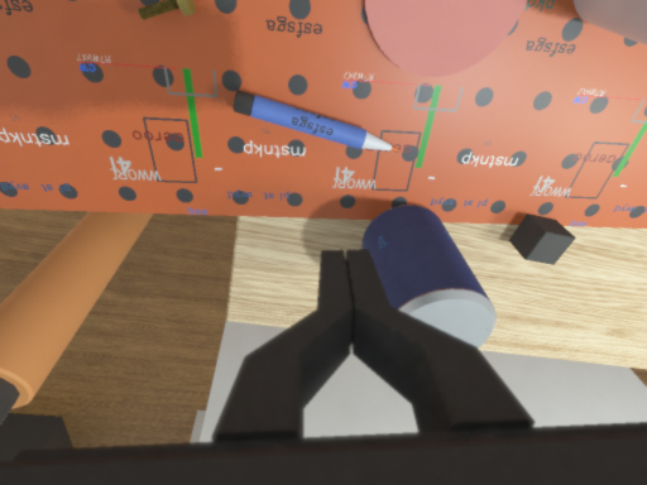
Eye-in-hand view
distance from camera to the cube @ (541, 239): 28.7 centimetres
distance from camera to the bolt @ (167, 8): 19.9 centimetres
distance from camera to the can @ (429, 273): 22.1 centimetres
distance from camera to the marker @ (307, 121): 23.6 centimetres
